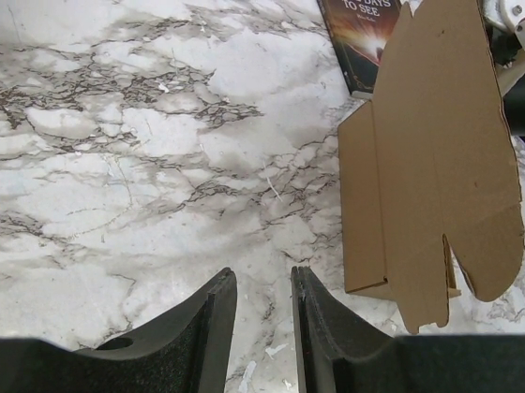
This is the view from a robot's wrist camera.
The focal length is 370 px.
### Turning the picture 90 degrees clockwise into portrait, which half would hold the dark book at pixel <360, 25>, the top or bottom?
bottom

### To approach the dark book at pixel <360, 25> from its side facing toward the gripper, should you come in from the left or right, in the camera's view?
left

